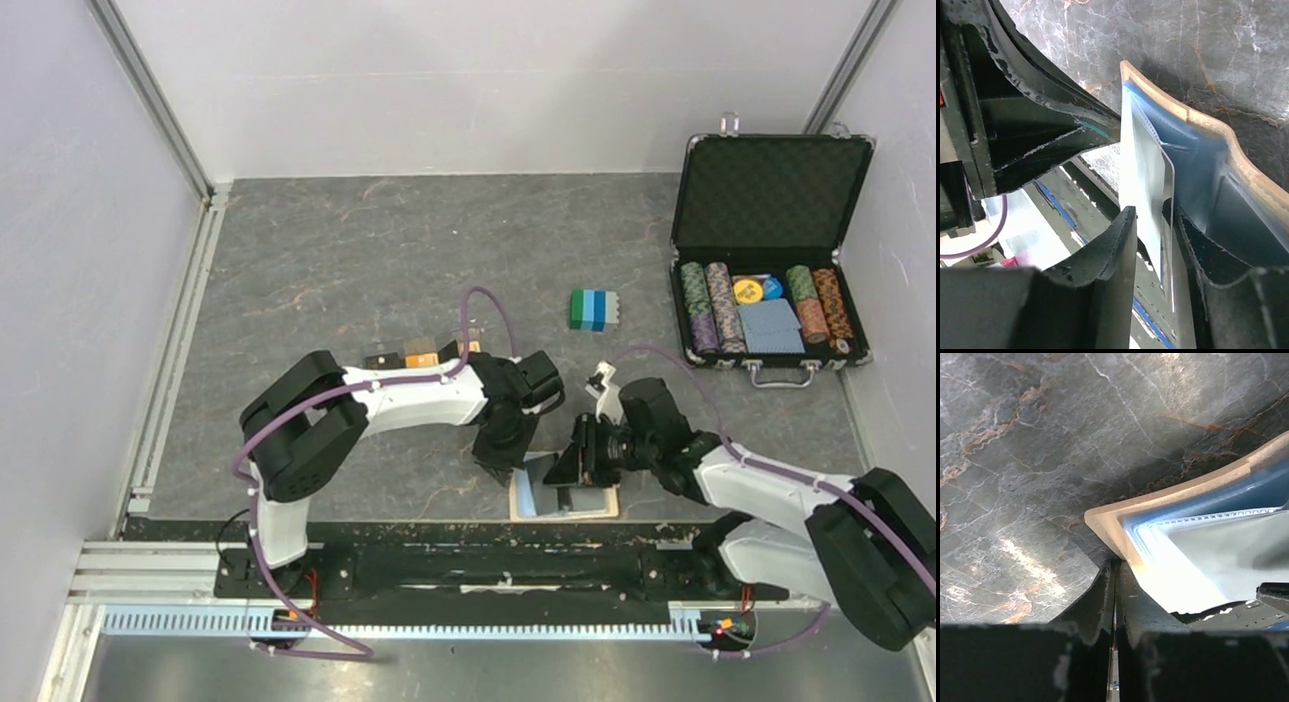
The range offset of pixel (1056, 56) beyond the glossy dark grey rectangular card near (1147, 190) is 8 cm.
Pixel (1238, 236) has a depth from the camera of 12 cm.
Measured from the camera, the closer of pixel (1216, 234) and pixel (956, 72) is pixel (956, 72).
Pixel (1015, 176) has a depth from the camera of 16 cm.
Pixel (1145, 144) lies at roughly 15 cm from the camera.
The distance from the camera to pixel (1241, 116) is 12 cm.
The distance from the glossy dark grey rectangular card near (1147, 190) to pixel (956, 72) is 10 cm.
